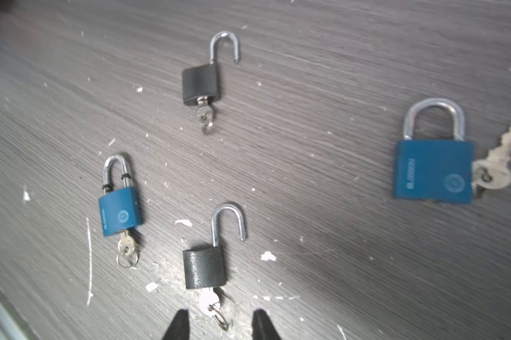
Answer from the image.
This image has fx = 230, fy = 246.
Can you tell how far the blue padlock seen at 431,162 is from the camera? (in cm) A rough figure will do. 14 cm
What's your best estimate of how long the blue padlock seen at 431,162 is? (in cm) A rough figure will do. 6 cm
